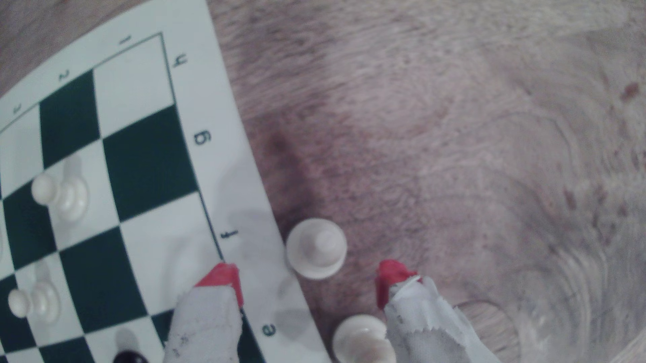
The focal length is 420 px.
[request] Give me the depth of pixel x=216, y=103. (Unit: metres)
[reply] 0.15 meters
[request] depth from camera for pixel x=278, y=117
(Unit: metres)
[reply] 0.15 meters
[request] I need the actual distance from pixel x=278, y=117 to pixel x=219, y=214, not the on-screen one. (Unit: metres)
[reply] 0.04 meters
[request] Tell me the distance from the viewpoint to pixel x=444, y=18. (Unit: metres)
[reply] 0.17 meters
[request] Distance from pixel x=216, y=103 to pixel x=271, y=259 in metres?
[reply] 0.06 meters
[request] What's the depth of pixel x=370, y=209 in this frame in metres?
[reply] 0.15 meters
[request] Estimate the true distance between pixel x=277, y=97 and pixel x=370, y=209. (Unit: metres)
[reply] 0.05 meters
